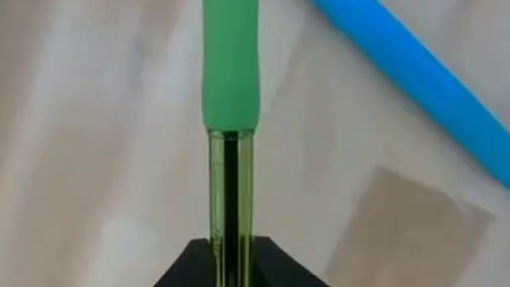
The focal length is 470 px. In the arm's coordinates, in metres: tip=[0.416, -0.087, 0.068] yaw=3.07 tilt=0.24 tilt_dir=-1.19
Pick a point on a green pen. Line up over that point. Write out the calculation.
Green pen: pixel (229, 104)
Going straight down, the gripper lands at: (238, 206)
Offset right in the picture: about -0.001 m
Offset up in the picture: about 0.035 m
Picture right, in the arm's axes = (cos(yaw), sin(yaw)) = (cos(3.07), sin(3.07)) = (-0.997, 0.072)
Picture up, in the arm's axes = (-sin(yaw), cos(yaw)) = (-0.072, -0.997)
Move = offset right * picture right + offset up * picture up = -0.001 * (-0.997, 0.072) + 0.035 * (-0.072, -0.997) = (-0.002, -0.035) m
New position = tip + move = (0.416, -0.087) + (-0.002, -0.035) = (0.414, -0.122) m
Distance to move = sqrt((-0.002)^2 + (-0.035)^2) = 0.035 m
Already lined up (within 0.02 m)? 0.035 >= 0.02, so no
